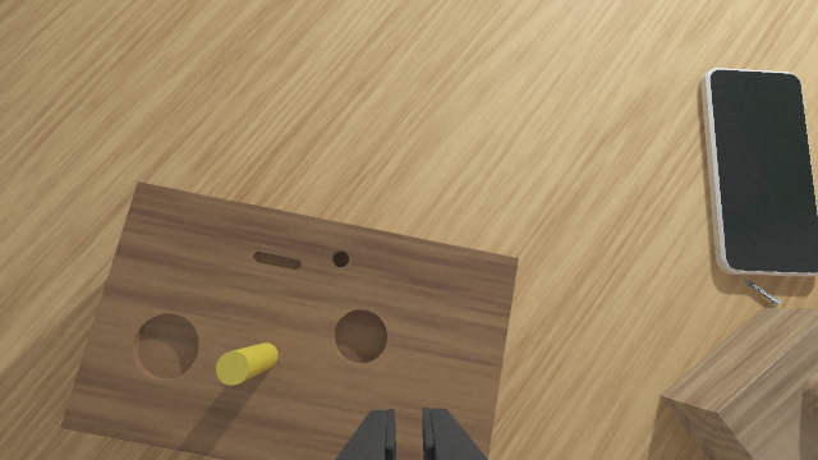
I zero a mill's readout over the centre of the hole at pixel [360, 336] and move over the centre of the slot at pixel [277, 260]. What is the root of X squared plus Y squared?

5.7 centimeters.

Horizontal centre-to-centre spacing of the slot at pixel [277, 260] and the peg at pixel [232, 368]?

4.7 centimeters.

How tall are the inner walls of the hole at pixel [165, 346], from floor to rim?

0.5 centimeters.

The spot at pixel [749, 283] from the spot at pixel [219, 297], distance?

32.5 centimeters.

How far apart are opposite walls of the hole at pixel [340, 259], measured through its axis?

0.8 centimeters.

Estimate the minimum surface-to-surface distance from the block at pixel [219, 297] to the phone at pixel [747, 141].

14.9 centimeters.

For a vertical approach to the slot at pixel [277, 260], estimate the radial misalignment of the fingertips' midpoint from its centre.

8.7 centimeters.

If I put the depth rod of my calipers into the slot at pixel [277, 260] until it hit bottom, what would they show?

0.4 centimeters.

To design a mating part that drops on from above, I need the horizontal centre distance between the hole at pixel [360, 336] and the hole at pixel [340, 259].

4.0 centimeters.

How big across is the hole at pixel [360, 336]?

2.7 centimeters.

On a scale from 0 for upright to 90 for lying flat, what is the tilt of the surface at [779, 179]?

90°.

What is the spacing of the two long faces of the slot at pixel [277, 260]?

0.5 centimeters.

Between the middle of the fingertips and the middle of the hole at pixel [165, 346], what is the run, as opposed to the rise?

11.5 centimeters.

